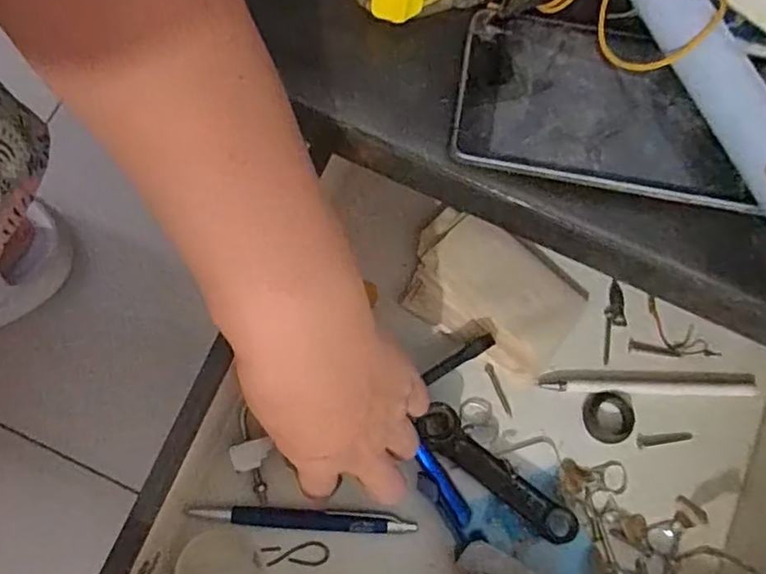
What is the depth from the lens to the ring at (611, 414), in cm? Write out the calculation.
Edges: (608, 390), (608, 445)
True size parallel to the image plane ~ 3.3 cm
Size in pixels = 445 - 390 = 55 px
Focal length ~ 610 px
Depth = focal length * true size / size in pixels = 610 * 3.3 / 55 = 36.6 cm
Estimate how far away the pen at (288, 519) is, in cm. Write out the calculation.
Edges: (189, 515), (418, 526)
True size parallel to the image plane ~ 13.4 cm
Size in pixels = sqrt((418 - 189)**2 + (526 - 515)**2) = 229 px
Depth = focal length * true size / size in pixels = 610 * 13.4 / 229 = 35.7 cm
